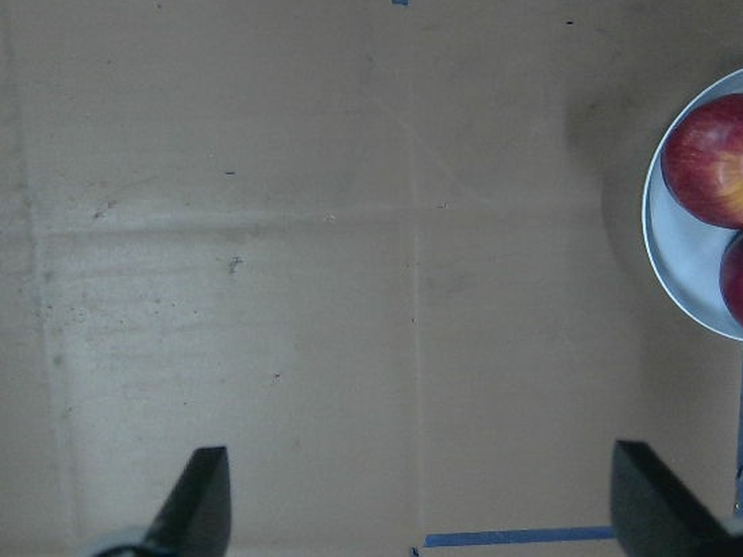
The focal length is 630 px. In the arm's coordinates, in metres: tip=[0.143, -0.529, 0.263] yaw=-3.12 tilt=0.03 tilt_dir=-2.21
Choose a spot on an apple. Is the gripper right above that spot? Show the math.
Apple: at (732, 154)
Spot straight below the gripper: (383, 289)
Offset right in the picture ≈ 0.192 m
Offset up in the picture ≈ 0.082 m
Picture right, in the arm's axes = (cos(yaw), sin(yaw)) = (cos(-3.12), sin(-3.12)) = (-1.000, -0.022)
Picture up, in the arm's axes = (-sin(yaw), cos(yaw)) = (0.022, -1.000)
Move = offset right * picture right + offset up * picture up = 0.192 * (-1.000, -0.022) + 0.082 * (0.022, -1.000) = (-0.190, -0.086) m
Target = tip + move = (0.143, -0.529) + (-0.190, -0.086) = (-0.047, -0.615) m
Distance to move = sqrt((-0.190)^2 + (-0.086)^2) = 0.209 m
Lined up (within 0.02 m)? 0.209 >= 0.02, so no
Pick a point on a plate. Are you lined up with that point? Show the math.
Plate: at (684, 246)
Spot straight below the gripper: (383, 289)
Offset right in the picture ≈ 0.201 m
Offset up in the picture ≈ 0.024 m
Picture right, in the arm's axes = (cos(yaw), sin(yaw)) = (cos(-3.12), sin(-3.12)) = (-1.000, -0.022)
Picture up, in the arm's axes = (-sin(yaw), cos(yaw)) = (0.022, -1.000)
Move = offset right * picture right + offset up * picture up = 0.201 * (-1.000, -0.022) + 0.024 * (0.022, -1.000) = (-0.200, -0.028) m
Target = tip + move = (0.143, -0.529) + (-0.200, -0.028) = (-0.057, -0.557) m
Distance to move = sqrt((-0.200)^2 + (-0.028)^2) = 0.202 m
Lined up (within 0.02 m)? 0.202 >= 0.02, so no
